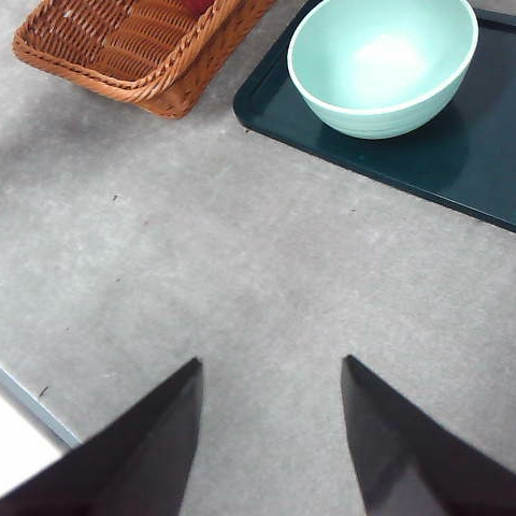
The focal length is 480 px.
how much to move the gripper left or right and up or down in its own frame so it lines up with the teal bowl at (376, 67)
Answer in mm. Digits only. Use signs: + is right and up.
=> (+81, +73)
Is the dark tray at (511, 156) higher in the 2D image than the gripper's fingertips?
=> yes
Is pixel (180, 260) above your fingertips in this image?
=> yes
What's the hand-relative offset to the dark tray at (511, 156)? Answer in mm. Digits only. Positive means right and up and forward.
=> (+156, +18, +214)
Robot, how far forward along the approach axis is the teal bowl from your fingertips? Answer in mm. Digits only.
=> 294
